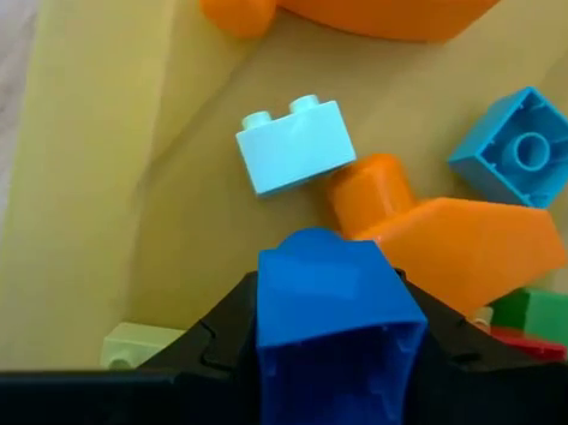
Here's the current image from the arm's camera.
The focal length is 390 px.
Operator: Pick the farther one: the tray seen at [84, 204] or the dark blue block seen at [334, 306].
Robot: The tray is farther.
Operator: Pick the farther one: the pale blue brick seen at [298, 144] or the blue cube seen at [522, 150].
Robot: The blue cube is farther.
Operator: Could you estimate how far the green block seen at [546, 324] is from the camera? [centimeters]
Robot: Its depth is about 12.5 cm.
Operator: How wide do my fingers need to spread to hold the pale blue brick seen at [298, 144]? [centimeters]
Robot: Probably around 2.0 cm.
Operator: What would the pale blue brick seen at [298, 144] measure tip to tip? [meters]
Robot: close to 0.033 m
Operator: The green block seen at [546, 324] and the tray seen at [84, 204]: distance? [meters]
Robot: roughly 0.167 m
